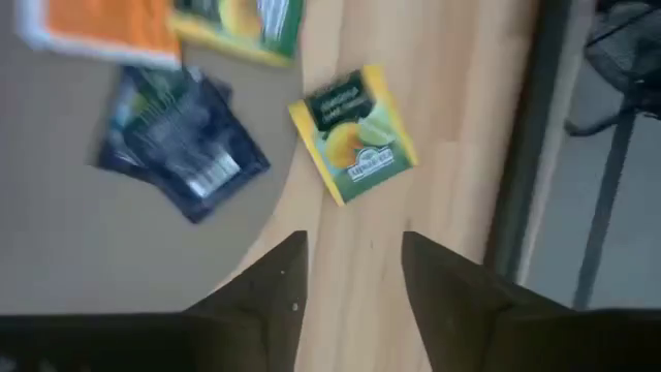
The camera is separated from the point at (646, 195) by 1248 millimeters.
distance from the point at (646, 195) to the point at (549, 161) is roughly 1455 millimeters
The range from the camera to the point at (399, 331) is 256 millimeters.
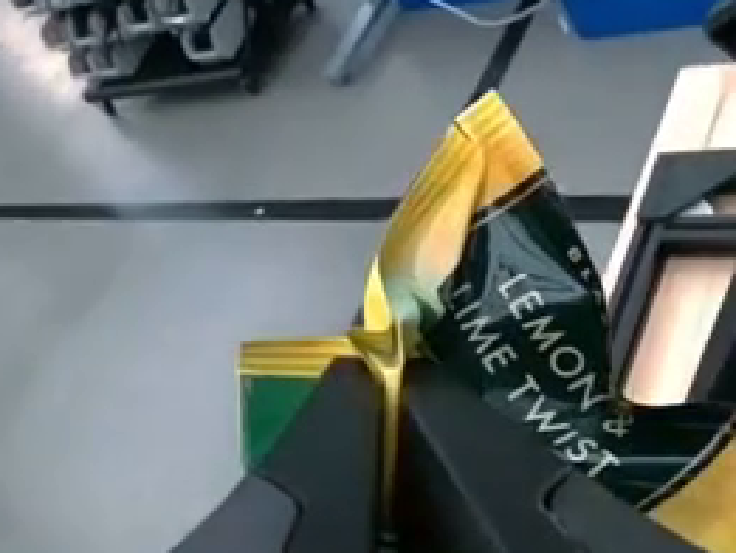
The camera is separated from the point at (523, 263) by 108 millimeters.
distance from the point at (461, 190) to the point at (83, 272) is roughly 2873 millimeters
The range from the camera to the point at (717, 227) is 602 millimeters.
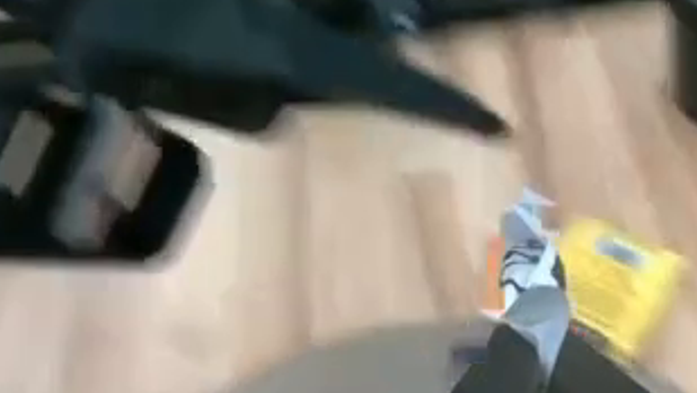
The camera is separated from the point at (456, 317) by 390 millimeters.
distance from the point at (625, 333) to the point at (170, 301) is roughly 254 millimeters
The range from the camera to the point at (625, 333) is 353 millimeters.
